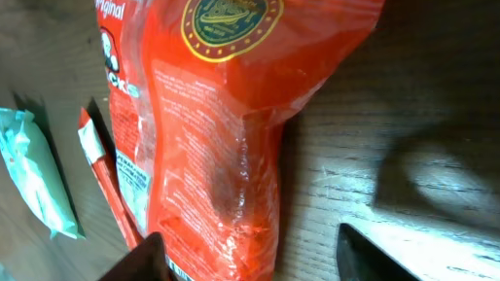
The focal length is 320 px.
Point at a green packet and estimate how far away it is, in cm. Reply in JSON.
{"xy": [22, 142], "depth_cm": 25.7}
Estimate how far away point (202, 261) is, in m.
0.113
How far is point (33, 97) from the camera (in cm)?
27.4
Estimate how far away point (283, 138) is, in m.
0.118
